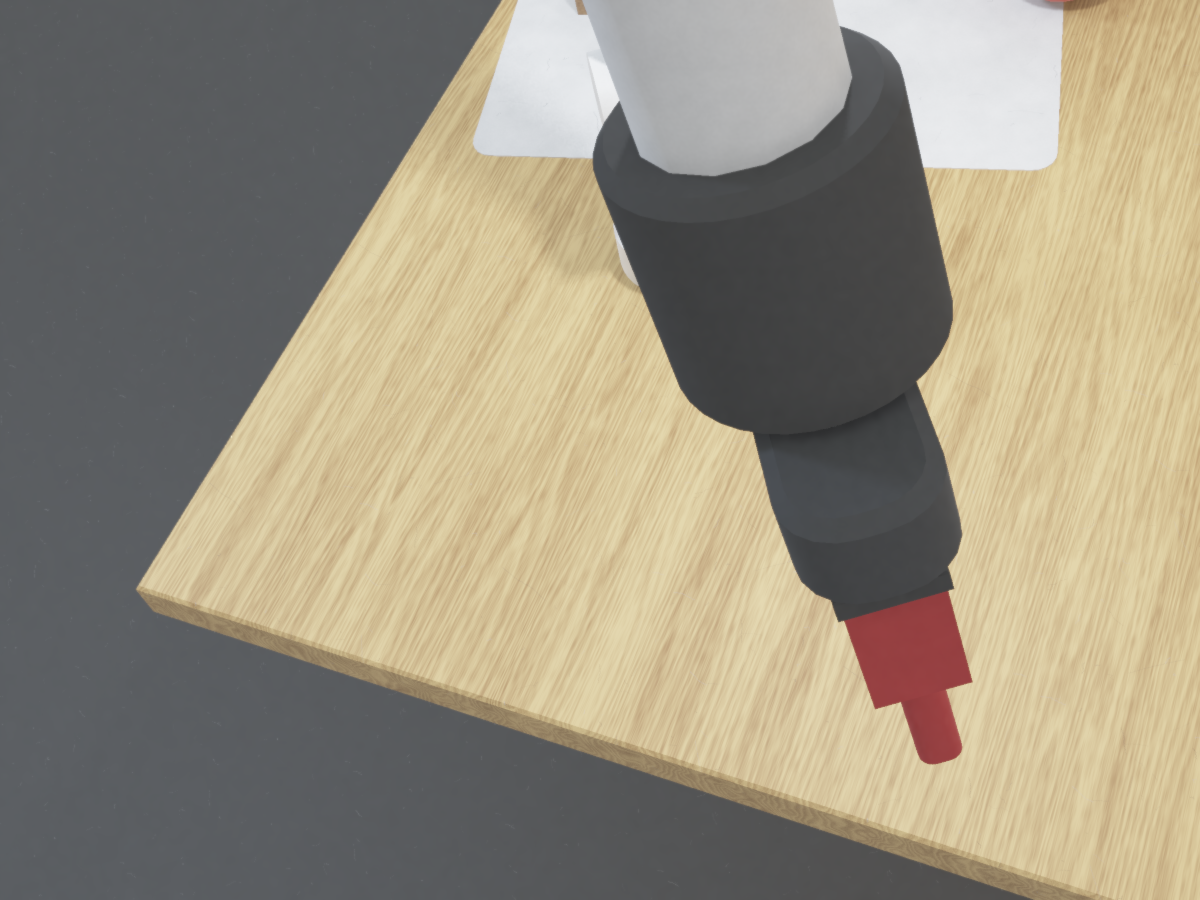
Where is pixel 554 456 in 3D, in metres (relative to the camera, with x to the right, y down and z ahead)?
(-0.025, 0.004, 0.854)

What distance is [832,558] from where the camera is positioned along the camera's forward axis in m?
0.288

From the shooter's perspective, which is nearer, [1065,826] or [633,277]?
[1065,826]

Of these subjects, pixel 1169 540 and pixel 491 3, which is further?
pixel 491 3

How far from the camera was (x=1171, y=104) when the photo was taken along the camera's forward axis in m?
0.931

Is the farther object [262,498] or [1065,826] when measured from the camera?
[262,498]

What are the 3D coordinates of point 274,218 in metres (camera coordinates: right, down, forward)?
(-0.436, -0.310, 2.073)

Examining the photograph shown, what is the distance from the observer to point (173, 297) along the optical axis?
201.8 cm

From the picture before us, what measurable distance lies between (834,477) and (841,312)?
1.29 inches

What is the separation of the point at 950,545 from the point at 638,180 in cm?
9.1

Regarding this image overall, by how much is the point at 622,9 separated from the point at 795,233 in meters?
0.048

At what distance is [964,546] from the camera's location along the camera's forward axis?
0.783m

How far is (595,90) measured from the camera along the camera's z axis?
814 mm

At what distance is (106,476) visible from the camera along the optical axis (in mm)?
1866

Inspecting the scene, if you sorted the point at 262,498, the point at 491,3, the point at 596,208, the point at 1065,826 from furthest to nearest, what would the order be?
the point at 491,3 → the point at 596,208 → the point at 262,498 → the point at 1065,826

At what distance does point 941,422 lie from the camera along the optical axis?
827mm

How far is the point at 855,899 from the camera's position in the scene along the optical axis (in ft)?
4.728

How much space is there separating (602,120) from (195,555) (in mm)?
325

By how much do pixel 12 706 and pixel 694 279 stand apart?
160.4 cm

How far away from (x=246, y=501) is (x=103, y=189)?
143.5 centimetres

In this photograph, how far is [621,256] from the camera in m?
0.905

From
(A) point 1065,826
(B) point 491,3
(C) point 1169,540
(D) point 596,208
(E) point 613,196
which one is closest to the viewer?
(E) point 613,196

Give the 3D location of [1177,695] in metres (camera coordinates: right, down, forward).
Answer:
(0.269, 0.115, 0.721)
